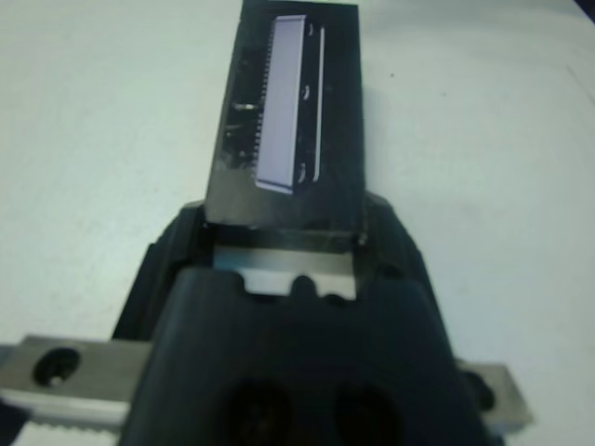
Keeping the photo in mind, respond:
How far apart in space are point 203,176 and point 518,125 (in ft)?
0.53

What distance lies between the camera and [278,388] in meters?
0.04

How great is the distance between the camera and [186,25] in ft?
0.62

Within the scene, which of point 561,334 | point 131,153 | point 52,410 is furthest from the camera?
point 131,153

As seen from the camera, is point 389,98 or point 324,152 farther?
point 389,98

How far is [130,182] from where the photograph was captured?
0.12 metres

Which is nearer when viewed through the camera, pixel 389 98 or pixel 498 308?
pixel 498 308

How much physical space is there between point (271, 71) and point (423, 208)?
86 mm

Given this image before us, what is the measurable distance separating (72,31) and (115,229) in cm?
17.7

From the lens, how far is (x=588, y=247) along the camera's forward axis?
10.8cm

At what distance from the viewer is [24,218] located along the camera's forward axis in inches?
4.58

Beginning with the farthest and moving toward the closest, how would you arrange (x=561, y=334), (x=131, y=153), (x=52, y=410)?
(x=131, y=153), (x=561, y=334), (x=52, y=410)

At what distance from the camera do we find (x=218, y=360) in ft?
0.14

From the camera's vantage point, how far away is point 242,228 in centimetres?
9.0

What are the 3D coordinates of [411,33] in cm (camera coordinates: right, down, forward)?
(8.5, -12.7, 18.1)

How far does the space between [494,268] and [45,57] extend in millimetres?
277

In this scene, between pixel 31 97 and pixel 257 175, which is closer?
pixel 257 175

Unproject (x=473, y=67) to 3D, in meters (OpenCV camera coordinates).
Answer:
(0.114, -0.095, 0.163)

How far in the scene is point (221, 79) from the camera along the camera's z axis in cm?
15.9

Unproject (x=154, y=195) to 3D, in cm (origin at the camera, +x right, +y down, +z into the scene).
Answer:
(-5.7, -1.3, 12.1)

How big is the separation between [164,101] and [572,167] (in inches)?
8.24

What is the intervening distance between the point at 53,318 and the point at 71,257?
23mm

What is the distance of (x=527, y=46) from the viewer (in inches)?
6.88
